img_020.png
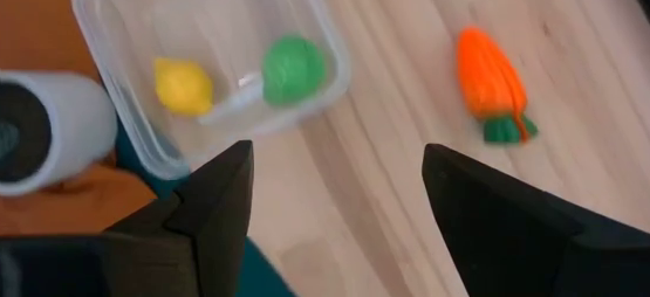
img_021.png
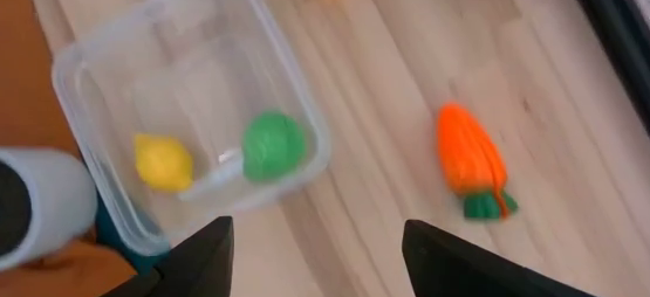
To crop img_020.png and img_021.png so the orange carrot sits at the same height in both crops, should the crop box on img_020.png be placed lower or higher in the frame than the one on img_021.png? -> higher
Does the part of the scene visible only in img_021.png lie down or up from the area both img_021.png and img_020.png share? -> up
